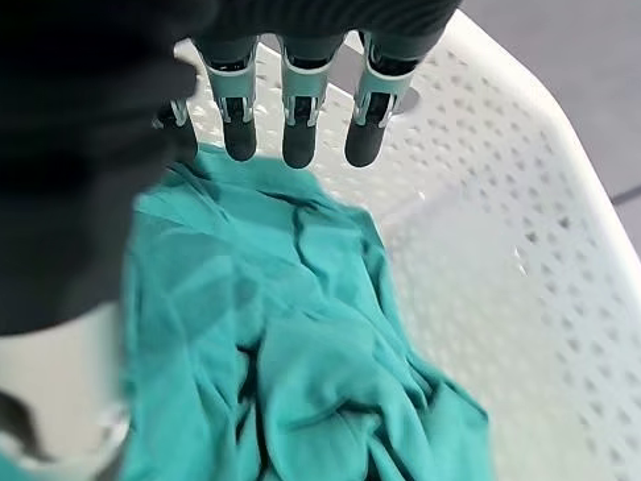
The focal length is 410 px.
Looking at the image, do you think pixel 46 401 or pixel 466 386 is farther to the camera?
pixel 466 386

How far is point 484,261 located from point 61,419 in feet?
0.940

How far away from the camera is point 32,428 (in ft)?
0.197

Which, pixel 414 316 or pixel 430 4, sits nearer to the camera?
pixel 430 4

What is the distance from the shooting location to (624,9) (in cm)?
58.0

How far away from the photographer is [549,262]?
0.276m

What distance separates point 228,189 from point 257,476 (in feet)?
0.493

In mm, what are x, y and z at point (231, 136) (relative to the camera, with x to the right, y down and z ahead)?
(-37, -43, 168)

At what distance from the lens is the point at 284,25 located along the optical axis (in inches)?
3.48

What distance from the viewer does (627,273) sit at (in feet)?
0.807

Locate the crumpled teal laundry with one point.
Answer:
(314, 405)

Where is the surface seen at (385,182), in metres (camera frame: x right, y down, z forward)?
(0.043, -0.039, 0.292)

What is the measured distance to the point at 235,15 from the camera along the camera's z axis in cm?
8.1

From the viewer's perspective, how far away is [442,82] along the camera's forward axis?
0.225 metres

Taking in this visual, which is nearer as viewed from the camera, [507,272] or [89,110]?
[89,110]

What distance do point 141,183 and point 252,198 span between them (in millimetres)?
185

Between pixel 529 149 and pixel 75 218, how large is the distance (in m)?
0.274

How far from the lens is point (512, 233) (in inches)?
11.53
